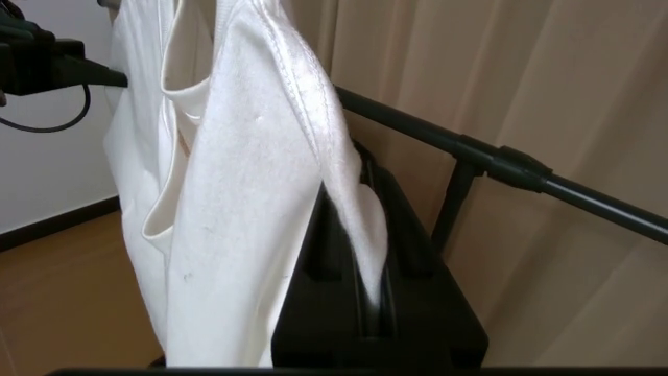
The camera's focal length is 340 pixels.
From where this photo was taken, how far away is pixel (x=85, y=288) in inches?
53.0 in
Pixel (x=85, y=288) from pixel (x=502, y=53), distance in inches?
64.6 in
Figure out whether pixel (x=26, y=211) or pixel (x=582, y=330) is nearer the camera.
Pixel (x=582, y=330)
